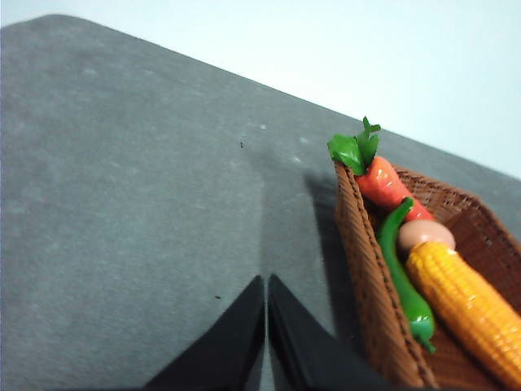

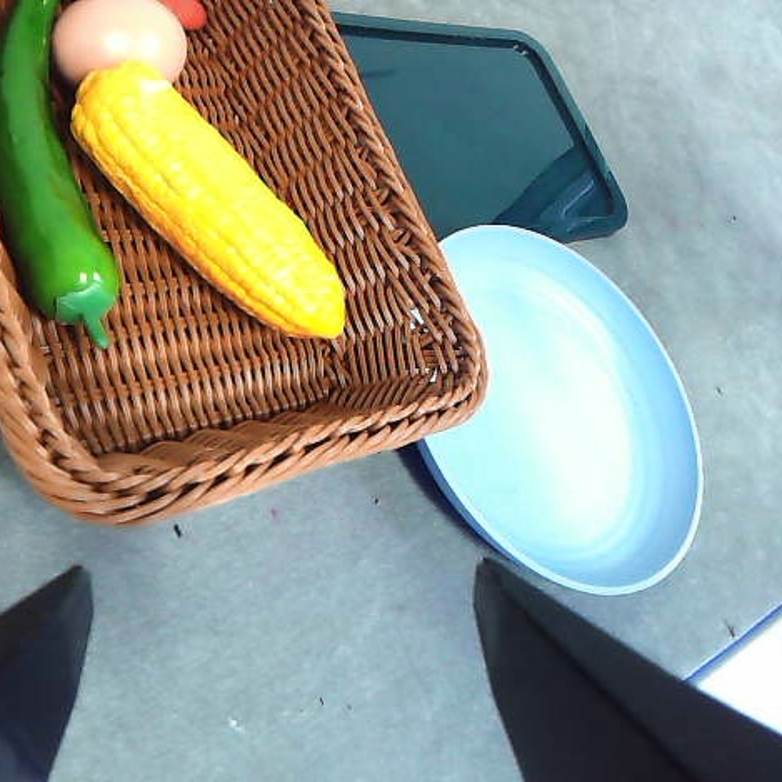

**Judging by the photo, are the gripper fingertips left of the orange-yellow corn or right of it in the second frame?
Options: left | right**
right

